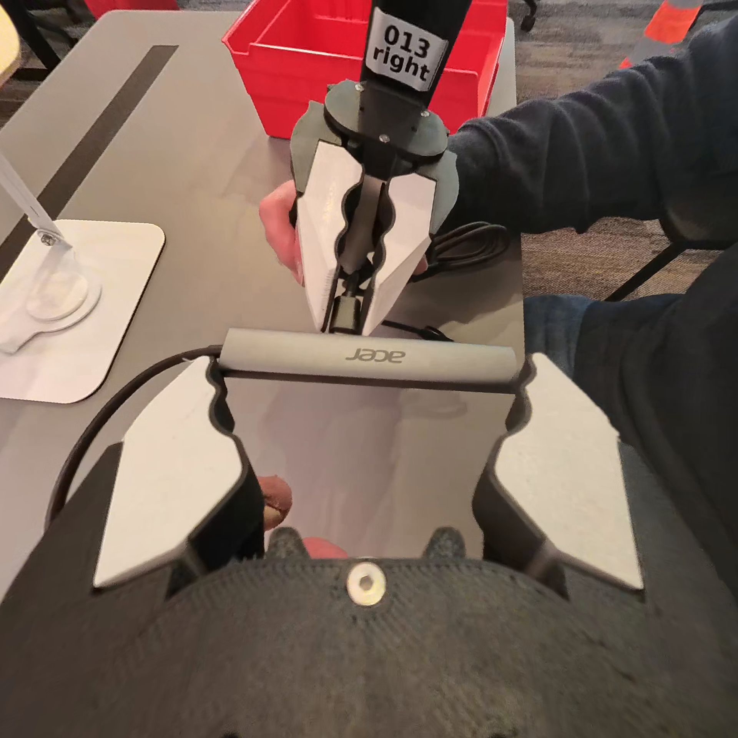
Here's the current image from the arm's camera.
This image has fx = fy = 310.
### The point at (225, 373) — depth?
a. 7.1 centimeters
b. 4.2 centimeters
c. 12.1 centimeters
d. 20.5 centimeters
c

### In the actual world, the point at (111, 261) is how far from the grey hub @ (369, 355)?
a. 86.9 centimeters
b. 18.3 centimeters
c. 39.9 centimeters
c

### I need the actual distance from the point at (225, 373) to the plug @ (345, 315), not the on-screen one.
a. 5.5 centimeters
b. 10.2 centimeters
a

